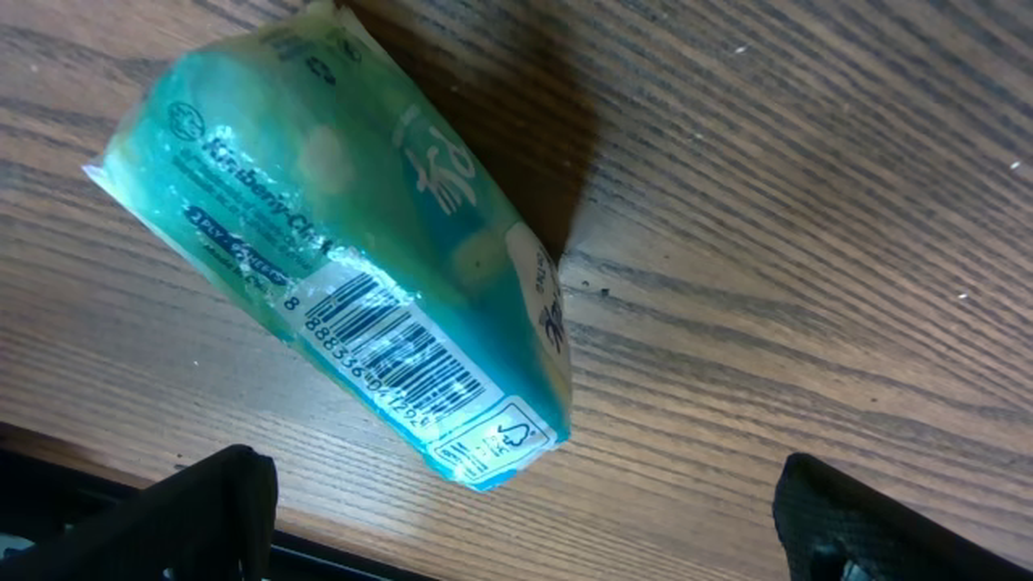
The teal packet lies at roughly 6.1 cm from the camera.
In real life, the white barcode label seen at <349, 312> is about 3.1 cm long.
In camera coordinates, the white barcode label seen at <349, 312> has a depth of 7.1 cm.
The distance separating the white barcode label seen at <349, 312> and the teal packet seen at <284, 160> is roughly 2.1 cm.
